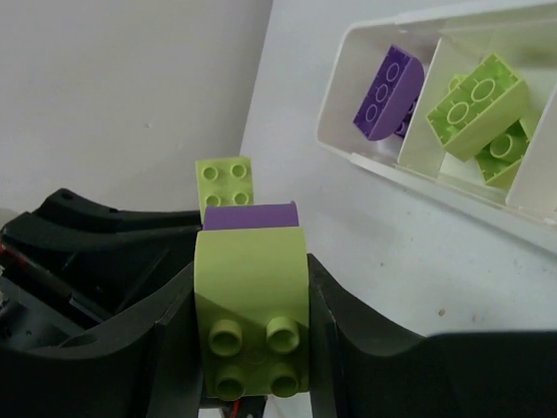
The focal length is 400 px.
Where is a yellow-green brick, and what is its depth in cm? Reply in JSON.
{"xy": [250, 271], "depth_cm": 11.0}
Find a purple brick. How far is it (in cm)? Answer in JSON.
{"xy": [395, 88], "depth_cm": 26.8}
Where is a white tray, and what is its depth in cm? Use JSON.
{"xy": [535, 28], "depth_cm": 18.5}
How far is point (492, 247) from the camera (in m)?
0.233
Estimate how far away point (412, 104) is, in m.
0.279
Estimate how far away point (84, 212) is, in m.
0.251
